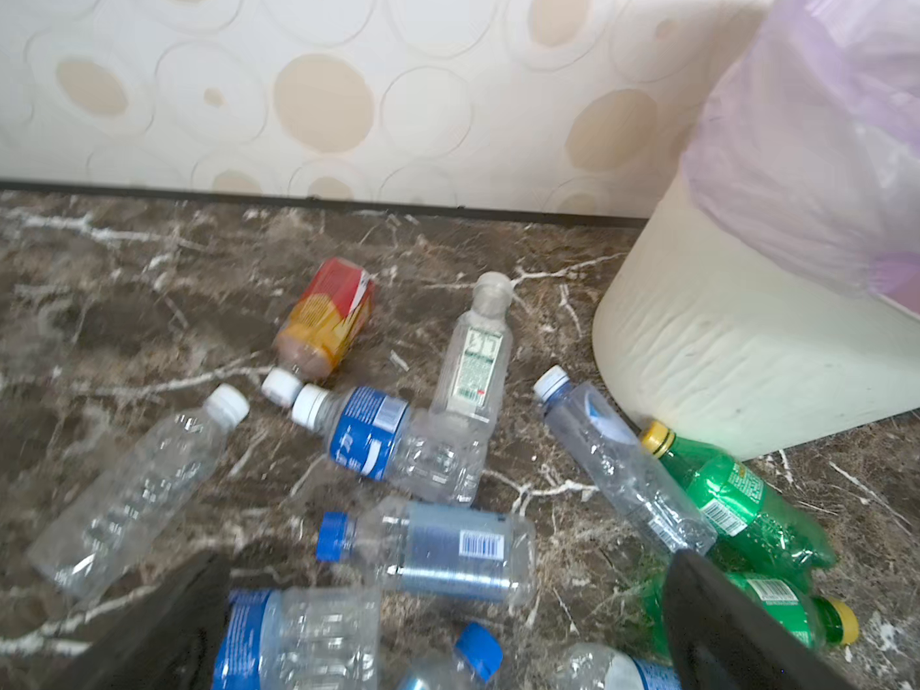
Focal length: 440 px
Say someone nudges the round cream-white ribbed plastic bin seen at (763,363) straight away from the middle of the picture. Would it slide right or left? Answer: right
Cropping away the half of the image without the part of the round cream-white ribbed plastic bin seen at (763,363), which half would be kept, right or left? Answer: right
